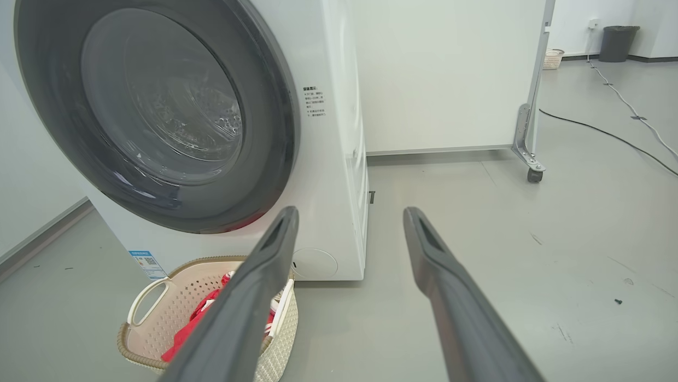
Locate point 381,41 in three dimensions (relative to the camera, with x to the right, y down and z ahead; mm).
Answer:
(135, -475, 849)

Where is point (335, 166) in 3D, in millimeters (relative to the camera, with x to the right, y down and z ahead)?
(-7, -40, 448)

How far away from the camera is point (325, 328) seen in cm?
54.8

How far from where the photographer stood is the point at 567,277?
0.57 metres

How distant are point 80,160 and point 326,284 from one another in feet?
1.78

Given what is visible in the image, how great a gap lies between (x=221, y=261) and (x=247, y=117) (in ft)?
1.07

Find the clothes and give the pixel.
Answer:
(194, 317)

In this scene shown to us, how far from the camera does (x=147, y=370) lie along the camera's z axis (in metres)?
0.52

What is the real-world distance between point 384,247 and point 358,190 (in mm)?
214

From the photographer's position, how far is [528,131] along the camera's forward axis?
95.0 cm

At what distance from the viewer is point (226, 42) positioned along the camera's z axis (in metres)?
0.34

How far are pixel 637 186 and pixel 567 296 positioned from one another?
568 millimetres

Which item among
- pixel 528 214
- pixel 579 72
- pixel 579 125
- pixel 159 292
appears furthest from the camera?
pixel 579 72

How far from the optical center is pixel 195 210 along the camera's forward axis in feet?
1.63

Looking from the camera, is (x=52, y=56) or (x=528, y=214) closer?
(x=52, y=56)

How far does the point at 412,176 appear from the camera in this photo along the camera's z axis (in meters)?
1.03

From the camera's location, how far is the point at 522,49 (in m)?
0.81
